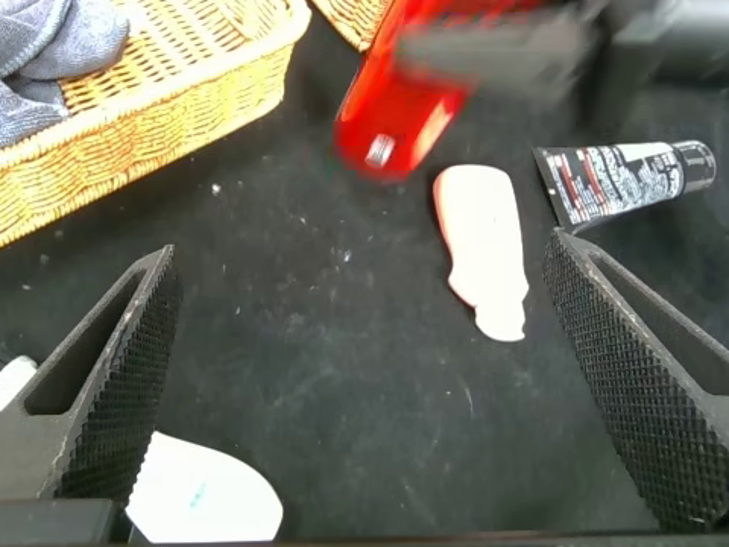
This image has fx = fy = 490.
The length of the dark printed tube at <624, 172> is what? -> 5.1 inches
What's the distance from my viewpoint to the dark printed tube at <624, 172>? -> 14.5 inches
